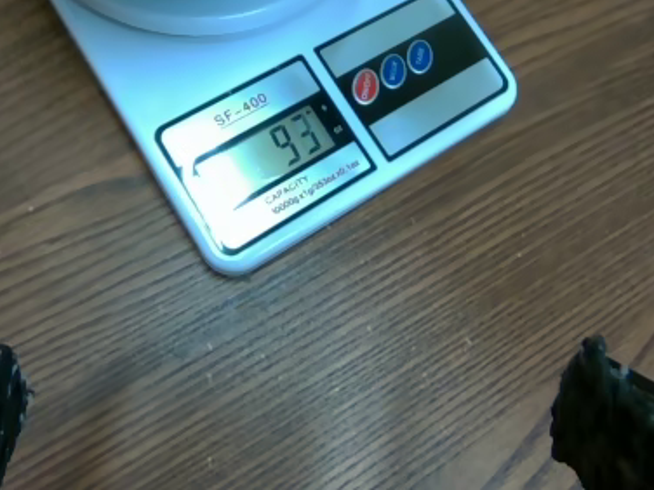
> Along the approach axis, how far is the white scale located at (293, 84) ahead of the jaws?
14.7 cm
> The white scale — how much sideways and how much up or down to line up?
0.3 cm left, then 0.7 cm up
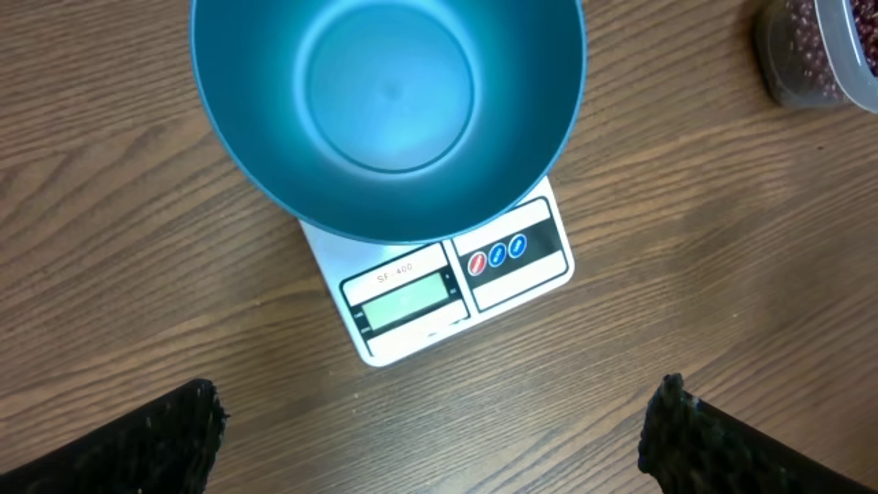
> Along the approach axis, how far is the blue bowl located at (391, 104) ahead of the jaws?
18.9 cm
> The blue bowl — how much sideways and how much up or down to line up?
2.7 cm left, then 3.4 cm up
